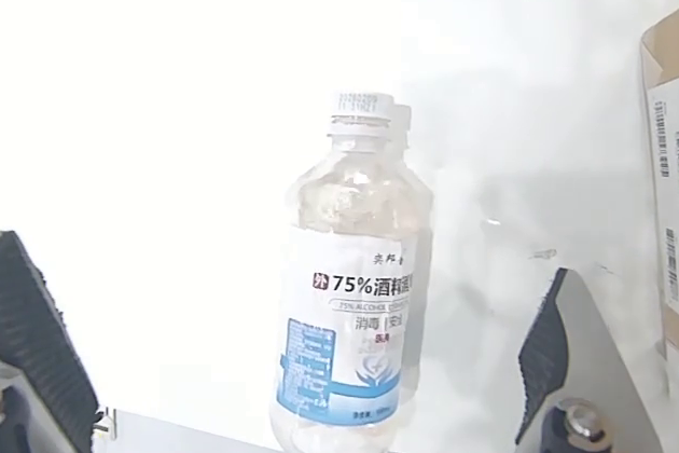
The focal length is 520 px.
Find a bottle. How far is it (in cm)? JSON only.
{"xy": [355, 209], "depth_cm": 23.1}
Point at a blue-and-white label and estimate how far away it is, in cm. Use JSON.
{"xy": [345, 297], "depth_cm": 23.1}
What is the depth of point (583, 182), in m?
0.251
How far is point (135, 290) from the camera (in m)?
0.338
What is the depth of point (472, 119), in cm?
26.1
